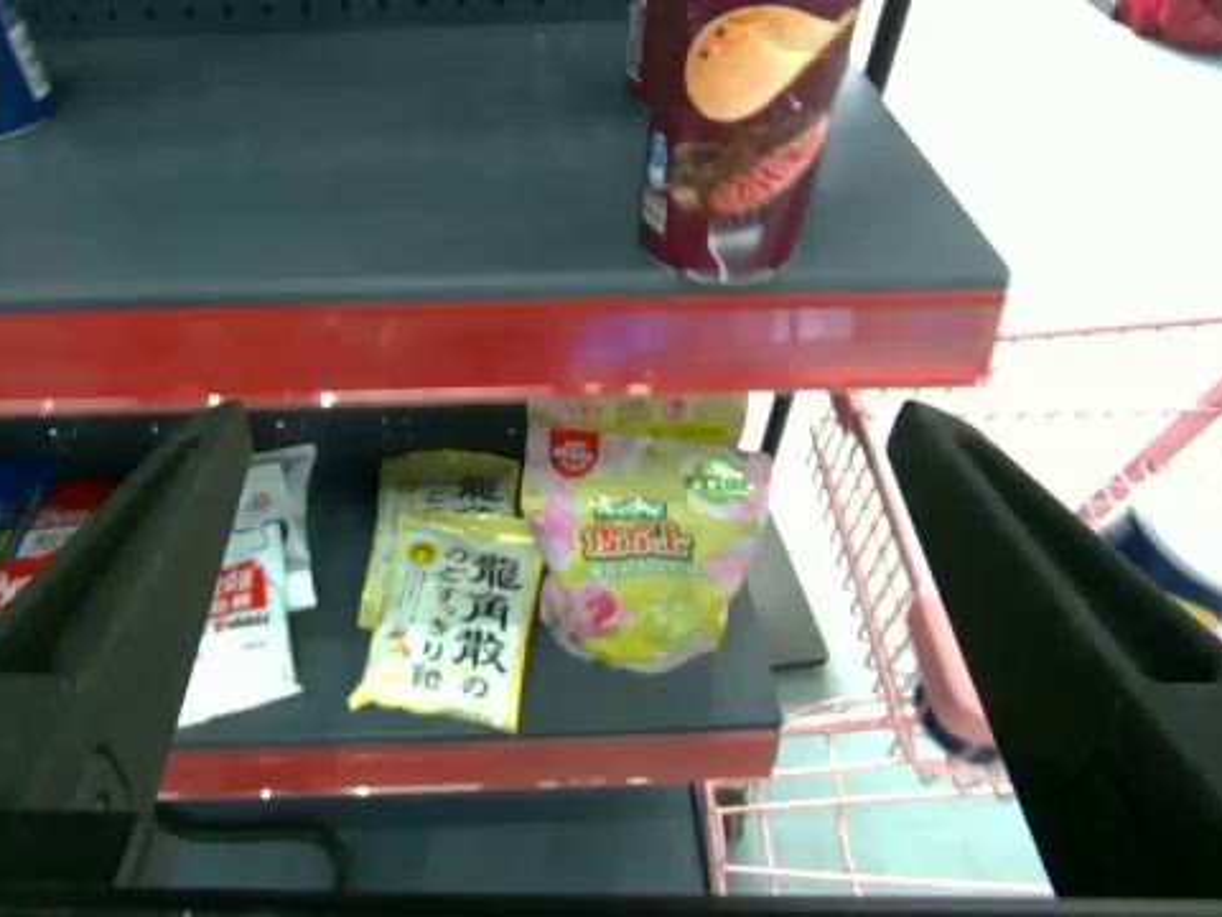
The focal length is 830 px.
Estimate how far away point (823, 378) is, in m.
0.34
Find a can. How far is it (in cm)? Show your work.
Location: (744, 77)
Endpoints: (646, 139), (822, 142)
Span in the image = √((822 - 646)² + (142 - 139)²) = 176 px
Real span ≈ 6.1 cm
Distance = focal length × real span / span in the image = 830 × 6.1 / 176 = 28.8 cm
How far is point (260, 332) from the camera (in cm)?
32.7
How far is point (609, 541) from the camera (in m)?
0.60
